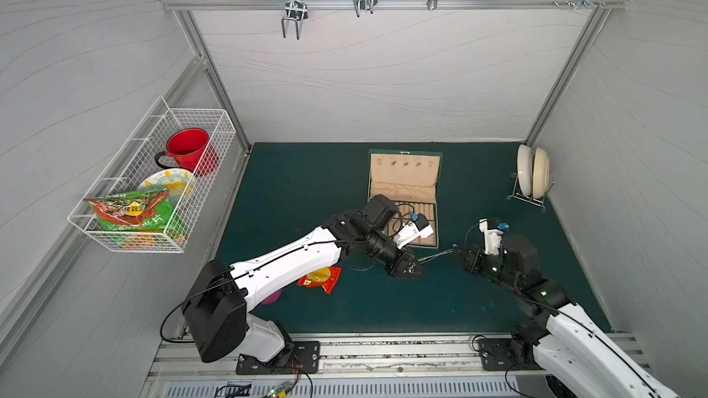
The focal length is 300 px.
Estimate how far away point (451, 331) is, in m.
0.804
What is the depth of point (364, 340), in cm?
78.4
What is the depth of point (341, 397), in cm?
70.2
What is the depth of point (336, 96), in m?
1.088
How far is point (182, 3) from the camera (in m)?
0.804
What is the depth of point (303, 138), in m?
1.238
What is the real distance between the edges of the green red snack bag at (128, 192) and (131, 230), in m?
0.072
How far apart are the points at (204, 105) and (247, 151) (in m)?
0.300
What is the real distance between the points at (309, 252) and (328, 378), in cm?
42.7
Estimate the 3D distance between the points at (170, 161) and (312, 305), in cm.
52.2
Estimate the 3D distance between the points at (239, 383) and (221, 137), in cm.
61.2
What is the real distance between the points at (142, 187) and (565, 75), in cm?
125.0
